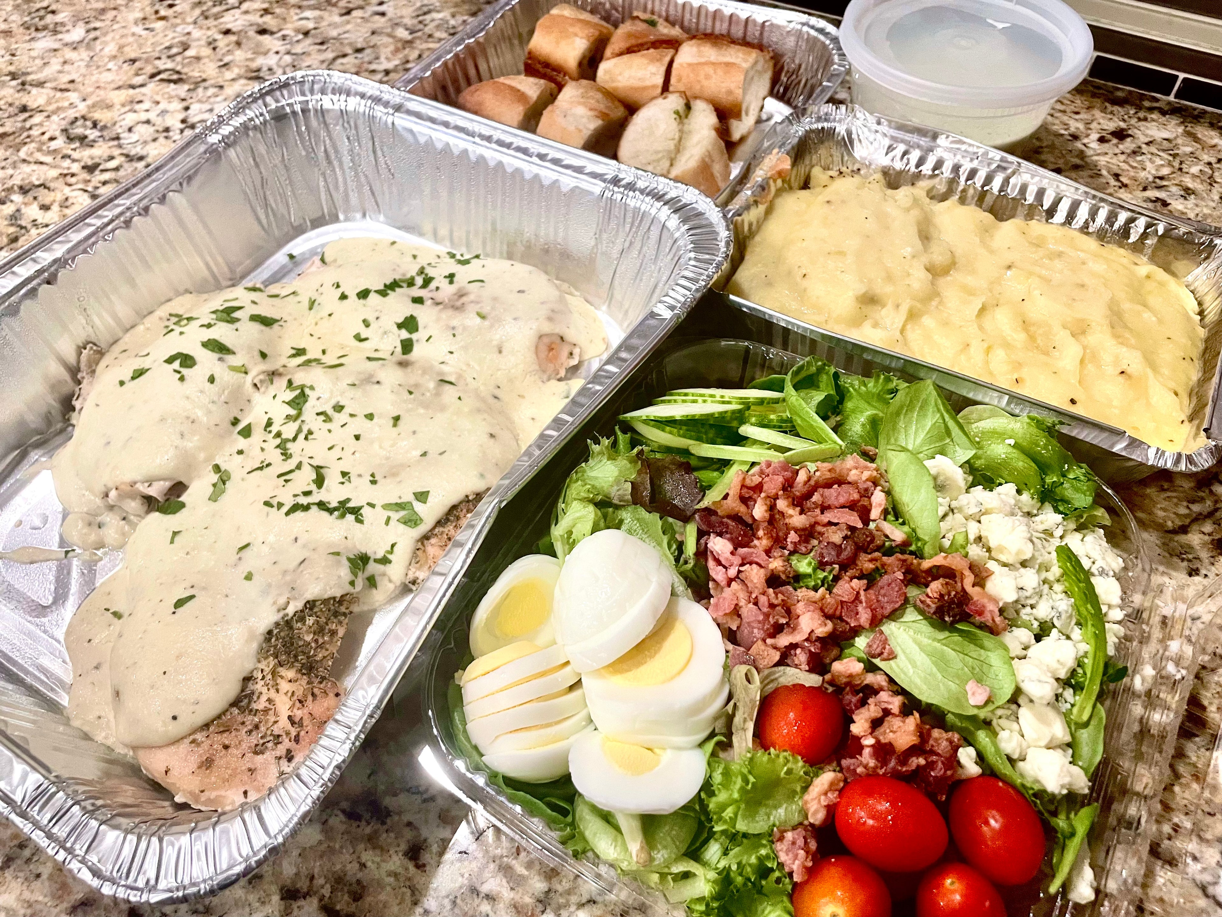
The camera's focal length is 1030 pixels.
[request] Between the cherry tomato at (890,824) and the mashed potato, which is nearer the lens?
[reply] The cherry tomato.
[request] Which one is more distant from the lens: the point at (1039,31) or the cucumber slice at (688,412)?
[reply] The point at (1039,31).
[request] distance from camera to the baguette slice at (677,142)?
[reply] 0.512 meters.
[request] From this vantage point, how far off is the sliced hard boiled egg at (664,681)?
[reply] 0.303 meters.
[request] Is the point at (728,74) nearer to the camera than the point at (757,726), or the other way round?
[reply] The point at (757,726).
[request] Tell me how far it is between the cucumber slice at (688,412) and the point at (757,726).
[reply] 0.120 meters.
